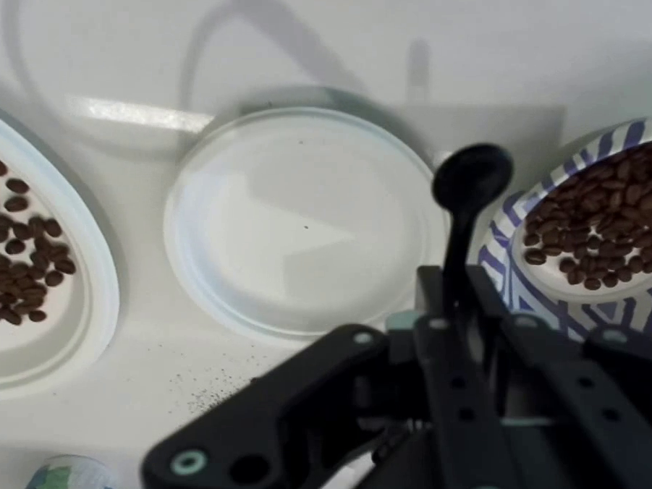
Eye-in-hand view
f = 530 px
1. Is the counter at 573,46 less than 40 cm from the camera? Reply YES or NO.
YES
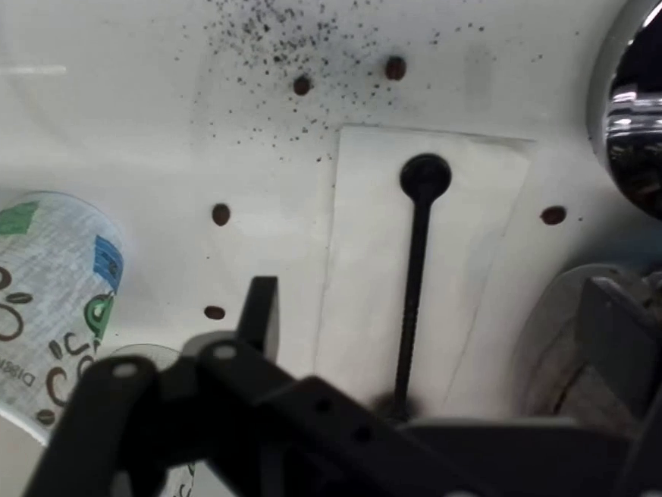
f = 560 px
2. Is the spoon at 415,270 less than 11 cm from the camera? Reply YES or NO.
NO
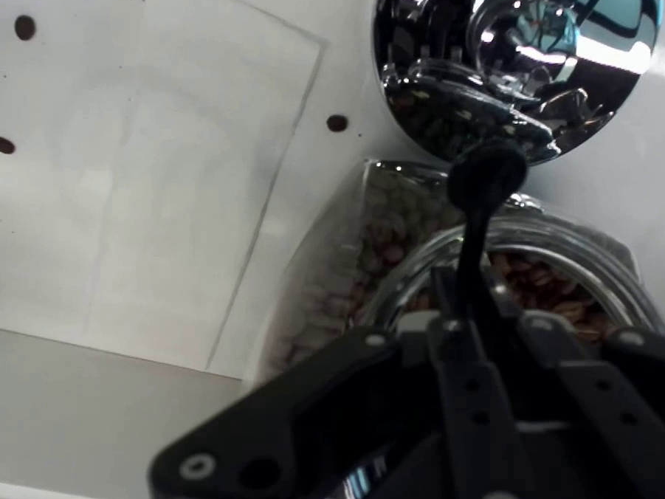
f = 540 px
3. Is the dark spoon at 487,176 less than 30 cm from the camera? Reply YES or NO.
YES
